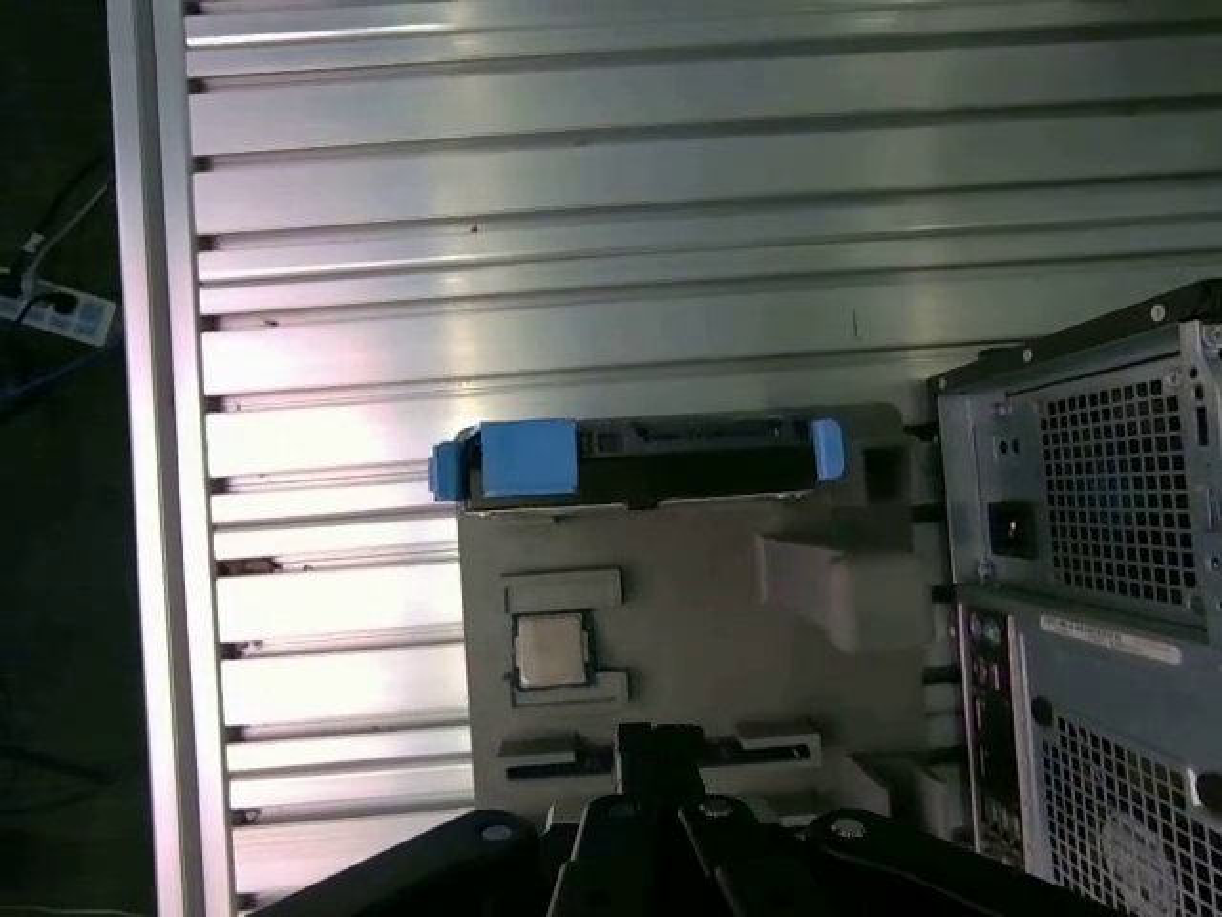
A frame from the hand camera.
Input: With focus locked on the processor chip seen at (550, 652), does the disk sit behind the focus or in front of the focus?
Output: in front of the focus
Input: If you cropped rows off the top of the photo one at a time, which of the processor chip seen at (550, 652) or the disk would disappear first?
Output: the disk
